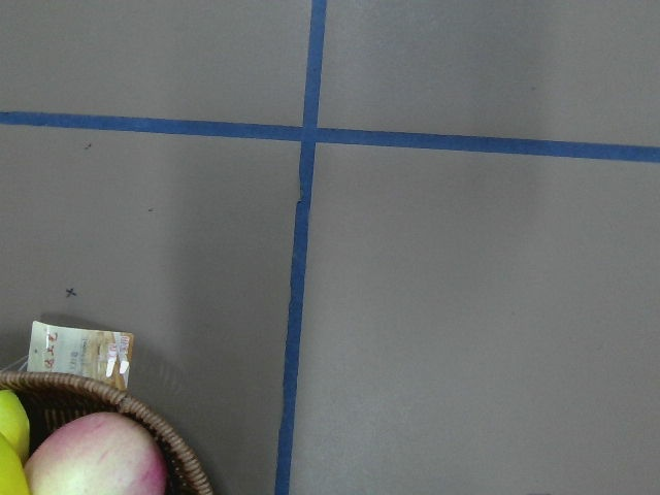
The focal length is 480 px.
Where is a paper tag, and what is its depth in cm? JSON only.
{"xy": [77, 352], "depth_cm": 33.8}
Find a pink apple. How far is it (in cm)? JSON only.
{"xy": [98, 458], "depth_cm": 27.4}
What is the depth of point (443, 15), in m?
0.319
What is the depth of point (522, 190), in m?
0.317
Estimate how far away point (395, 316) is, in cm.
32.7
